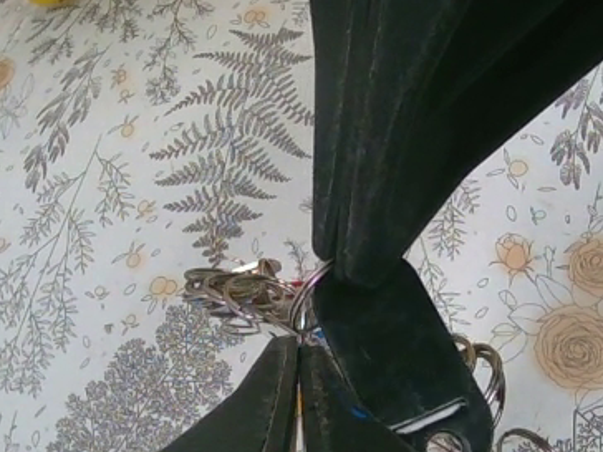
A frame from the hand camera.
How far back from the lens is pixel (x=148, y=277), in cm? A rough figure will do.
37
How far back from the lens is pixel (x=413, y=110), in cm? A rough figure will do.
10
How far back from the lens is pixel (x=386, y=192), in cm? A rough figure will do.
10
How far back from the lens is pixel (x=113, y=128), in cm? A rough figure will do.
42
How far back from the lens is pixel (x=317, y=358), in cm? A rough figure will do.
13
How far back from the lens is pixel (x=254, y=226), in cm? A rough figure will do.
37
